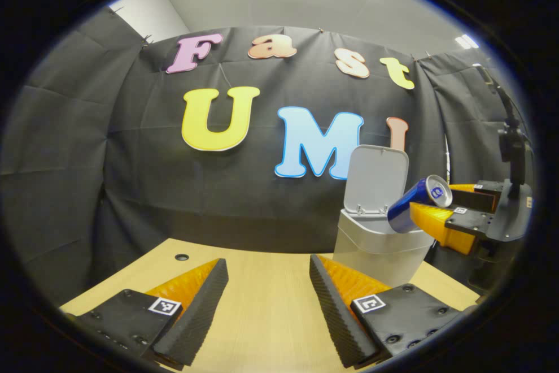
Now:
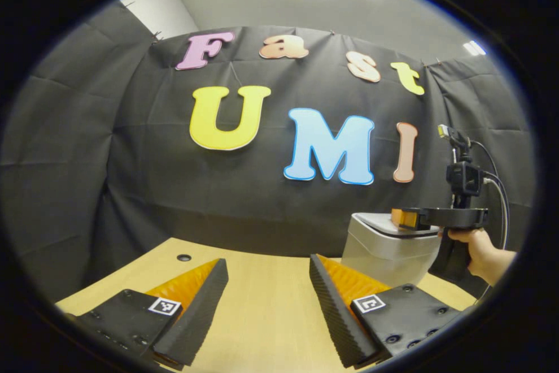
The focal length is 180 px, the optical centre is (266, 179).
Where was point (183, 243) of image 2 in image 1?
[181, 243]
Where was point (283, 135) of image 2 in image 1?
[273, 134]
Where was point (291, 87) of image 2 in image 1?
[280, 87]
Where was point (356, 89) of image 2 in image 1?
[345, 85]
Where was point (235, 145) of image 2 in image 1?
[226, 146]
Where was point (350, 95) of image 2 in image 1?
[339, 92]
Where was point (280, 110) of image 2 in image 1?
[270, 109]
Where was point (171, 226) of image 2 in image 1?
[168, 227]
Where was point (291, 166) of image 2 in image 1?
[281, 164]
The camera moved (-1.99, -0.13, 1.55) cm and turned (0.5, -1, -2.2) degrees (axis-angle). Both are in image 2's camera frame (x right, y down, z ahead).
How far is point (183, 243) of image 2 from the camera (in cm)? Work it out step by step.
Same point in image 1: (181, 243)
Lens distortion: too large to triangulate
Depth ≈ 71.4 cm
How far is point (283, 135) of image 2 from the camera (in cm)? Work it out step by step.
Same point in image 1: (273, 134)
Lens distortion: too large to triangulate
Depth ≈ 72.0 cm
